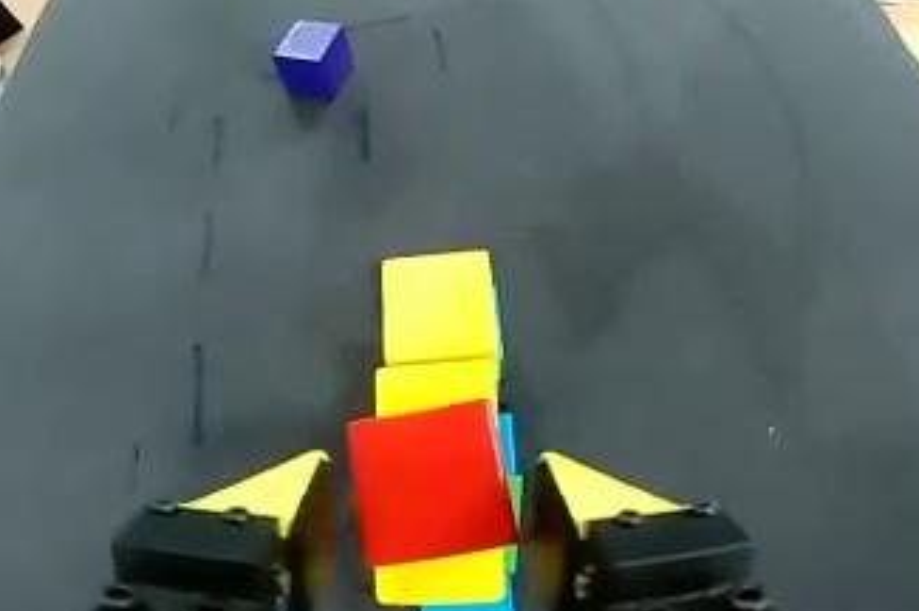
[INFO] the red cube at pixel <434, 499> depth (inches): 4
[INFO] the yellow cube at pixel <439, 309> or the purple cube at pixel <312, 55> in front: yellow cube
